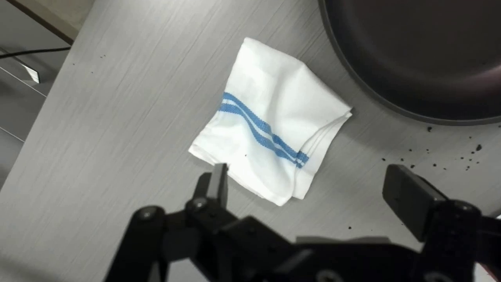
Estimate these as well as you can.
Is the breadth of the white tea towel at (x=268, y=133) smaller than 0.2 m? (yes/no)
Yes.

